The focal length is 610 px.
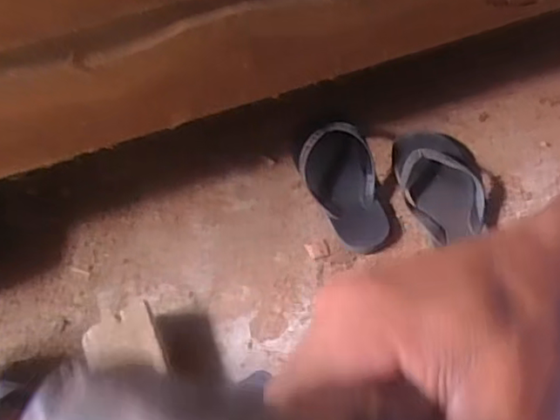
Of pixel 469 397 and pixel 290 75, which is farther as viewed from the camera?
pixel 290 75

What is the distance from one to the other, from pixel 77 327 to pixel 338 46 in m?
0.49

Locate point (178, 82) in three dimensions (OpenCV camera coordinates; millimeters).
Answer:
(-120, -154, 750)

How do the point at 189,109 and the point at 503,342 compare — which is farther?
the point at 189,109

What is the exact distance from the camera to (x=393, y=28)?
76.0 centimetres

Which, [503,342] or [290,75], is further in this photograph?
[290,75]

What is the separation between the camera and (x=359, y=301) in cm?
17.7

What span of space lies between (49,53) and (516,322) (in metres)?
0.64

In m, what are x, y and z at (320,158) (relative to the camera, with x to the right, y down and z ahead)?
(0.060, -0.073, 0.859)

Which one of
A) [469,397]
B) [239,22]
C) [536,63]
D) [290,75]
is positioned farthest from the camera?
[536,63]

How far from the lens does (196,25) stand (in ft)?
2.27

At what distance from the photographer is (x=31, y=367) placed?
31.80 inches

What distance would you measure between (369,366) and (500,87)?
2.814ft

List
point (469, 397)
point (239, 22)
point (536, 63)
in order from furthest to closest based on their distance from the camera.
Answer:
point (536, 63) > point (239, 22) > point (469, 397)

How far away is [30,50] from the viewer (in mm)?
681

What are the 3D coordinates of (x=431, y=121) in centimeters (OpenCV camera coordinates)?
(23.8, -13.8, 93.1)

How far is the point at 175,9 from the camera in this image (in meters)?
0.69

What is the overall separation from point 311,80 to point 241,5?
146mm

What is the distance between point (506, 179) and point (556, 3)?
0.25 meters

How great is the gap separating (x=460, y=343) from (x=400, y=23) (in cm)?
65.7

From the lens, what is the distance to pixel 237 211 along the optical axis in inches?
33.85

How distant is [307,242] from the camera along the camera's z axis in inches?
32.65

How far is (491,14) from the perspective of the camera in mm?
782
